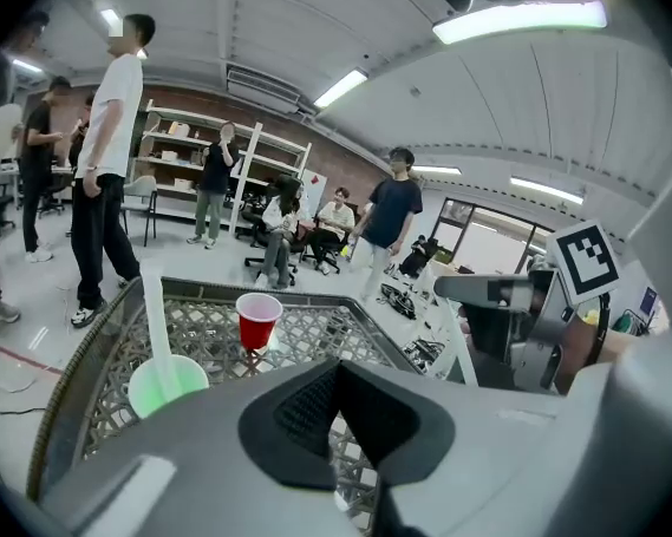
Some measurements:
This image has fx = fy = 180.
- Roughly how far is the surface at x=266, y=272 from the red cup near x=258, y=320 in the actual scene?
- About 1.52 m.
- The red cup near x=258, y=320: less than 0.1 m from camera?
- nope
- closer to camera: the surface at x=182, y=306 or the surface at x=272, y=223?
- The surface at x=182, y=306 is closer.
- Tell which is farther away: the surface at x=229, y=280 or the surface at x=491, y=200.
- The surface at x=491, y=200 is the farther one.
